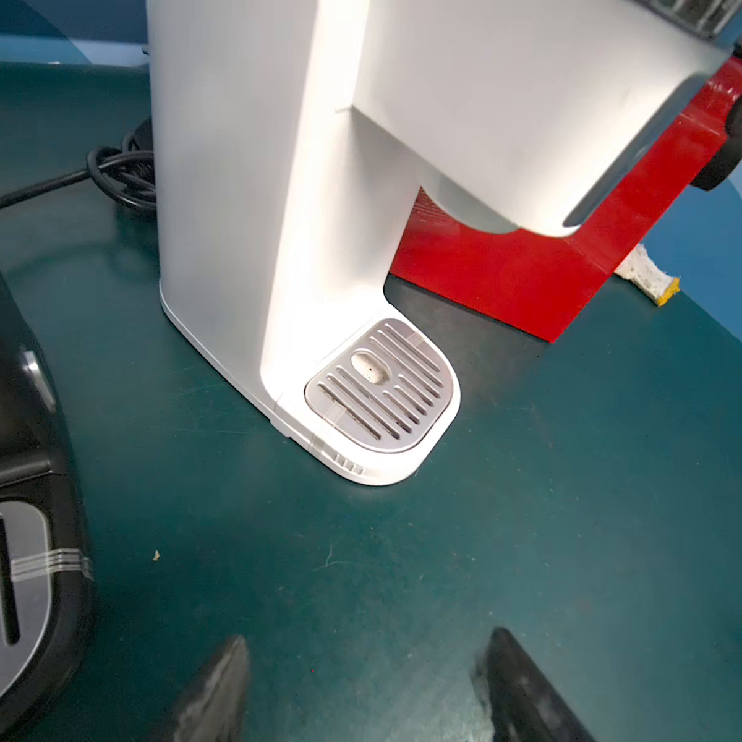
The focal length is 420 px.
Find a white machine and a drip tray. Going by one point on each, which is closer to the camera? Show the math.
White machine: at (321, 106), depth: about 13.7 cm
Drip tray: at (383, 388), depth: about 24.3 cm
Comparison: 13.7 < 24.3
Closer to the camera: white machine
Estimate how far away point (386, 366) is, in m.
0.252
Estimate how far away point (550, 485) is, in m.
0.269
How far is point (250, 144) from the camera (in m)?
0.152
